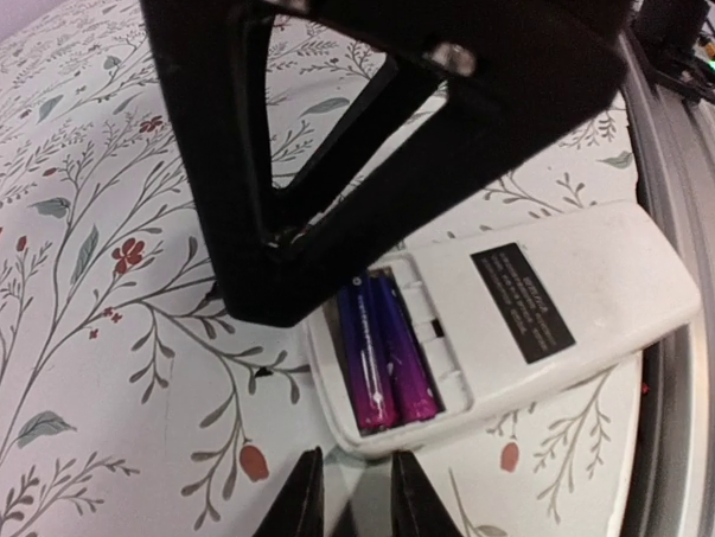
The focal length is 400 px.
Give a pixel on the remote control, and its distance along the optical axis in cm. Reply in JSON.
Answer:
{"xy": [549, 302], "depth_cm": 10.7}

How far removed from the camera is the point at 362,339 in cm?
10.4

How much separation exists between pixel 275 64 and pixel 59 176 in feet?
0.453

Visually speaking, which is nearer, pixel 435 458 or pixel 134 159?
pixel 435 458

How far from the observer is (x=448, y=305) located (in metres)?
0.109

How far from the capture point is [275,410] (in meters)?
0.107

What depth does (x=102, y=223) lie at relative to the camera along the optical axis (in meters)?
0.147

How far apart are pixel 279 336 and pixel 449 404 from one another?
55 millimetres

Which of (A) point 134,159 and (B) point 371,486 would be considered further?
(A) point 134,159

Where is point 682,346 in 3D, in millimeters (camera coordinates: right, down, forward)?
(121, 30, 115)

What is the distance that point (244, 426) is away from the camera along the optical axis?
0.343 feet

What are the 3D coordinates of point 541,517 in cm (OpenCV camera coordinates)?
(5.0, 6.8, 8.8)

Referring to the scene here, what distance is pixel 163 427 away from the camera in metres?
0.103

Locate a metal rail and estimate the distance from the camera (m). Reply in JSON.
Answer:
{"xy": [691, 219], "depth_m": 0.149}

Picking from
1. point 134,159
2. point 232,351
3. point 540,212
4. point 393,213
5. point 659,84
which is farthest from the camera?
point 659,84

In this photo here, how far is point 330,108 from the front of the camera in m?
0.188

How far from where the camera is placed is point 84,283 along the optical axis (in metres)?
0.130

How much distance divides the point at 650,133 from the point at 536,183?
108 millimetres

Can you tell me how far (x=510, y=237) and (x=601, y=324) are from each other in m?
0.039
